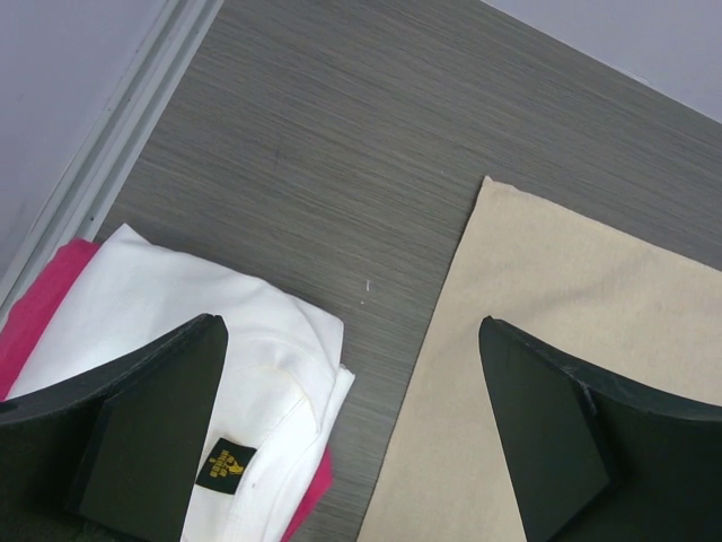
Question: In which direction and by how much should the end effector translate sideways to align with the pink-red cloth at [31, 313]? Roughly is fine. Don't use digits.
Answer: left: twenty-five centimetres

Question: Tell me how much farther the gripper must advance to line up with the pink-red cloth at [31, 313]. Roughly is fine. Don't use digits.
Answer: eleven centimetres

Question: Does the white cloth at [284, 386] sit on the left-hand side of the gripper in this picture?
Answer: yes

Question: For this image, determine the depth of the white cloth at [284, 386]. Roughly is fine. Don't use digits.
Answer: thirty-four centimetres

